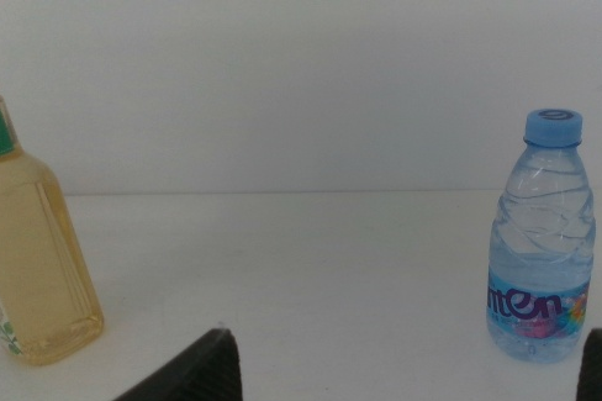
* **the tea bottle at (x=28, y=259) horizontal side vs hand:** left
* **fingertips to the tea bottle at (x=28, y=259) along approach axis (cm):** 23.1
